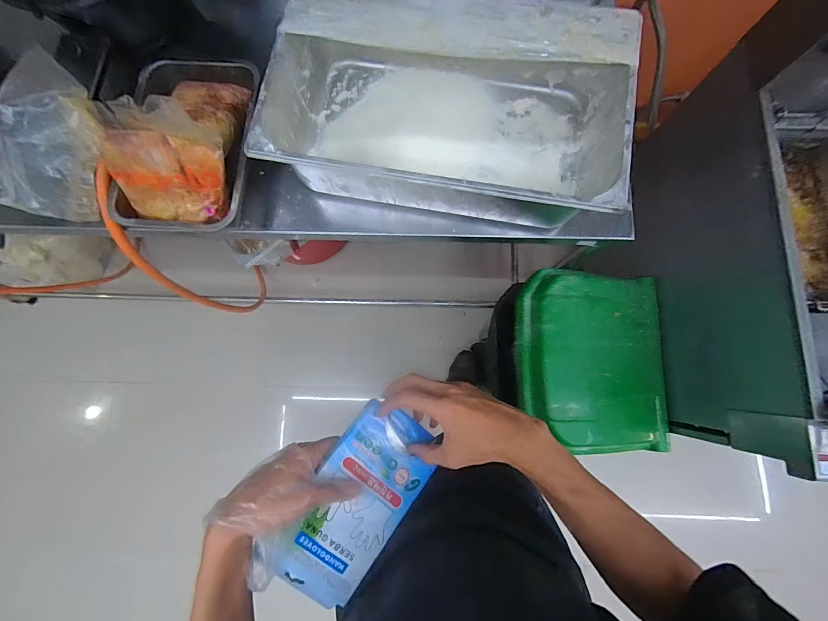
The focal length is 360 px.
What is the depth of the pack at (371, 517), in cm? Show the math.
Endpoints: (412, 416), (297, 589)
Physical size ~ 23.7 cm
Apparent size = sqrt((412 - 297)**2 + (589 - 416)**2) = 208 px
Depth = focal length * physical size / apparent size = 360 * 23.7 / 208 = 41.0 cm
